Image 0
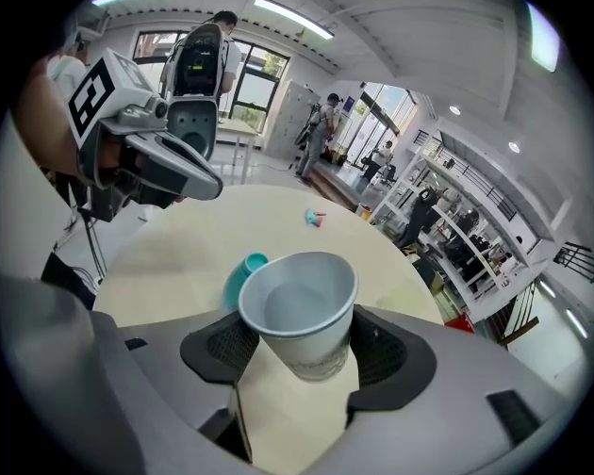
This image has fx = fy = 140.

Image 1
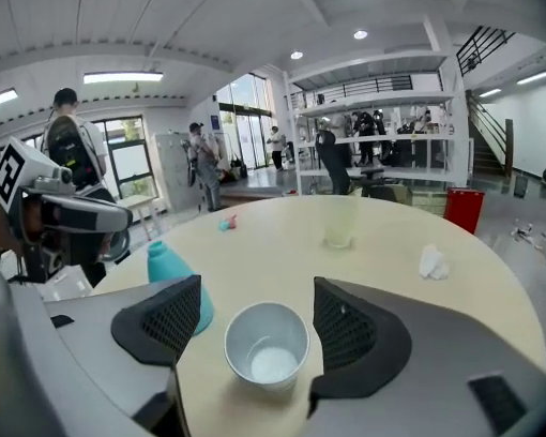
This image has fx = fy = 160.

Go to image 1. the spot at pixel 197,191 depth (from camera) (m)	3.9
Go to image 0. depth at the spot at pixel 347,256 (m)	0.4
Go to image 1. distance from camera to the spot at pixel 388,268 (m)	0.3
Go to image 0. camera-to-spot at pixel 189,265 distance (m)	0.2
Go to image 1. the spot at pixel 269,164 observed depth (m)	7.0
